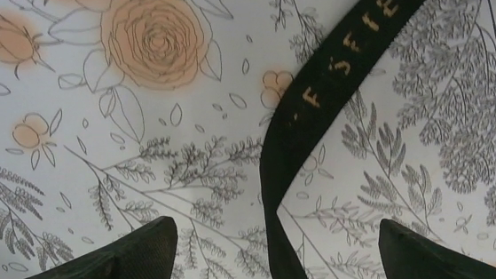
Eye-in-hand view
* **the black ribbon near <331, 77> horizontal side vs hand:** Right
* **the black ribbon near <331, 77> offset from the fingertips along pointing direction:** 51 millimetres
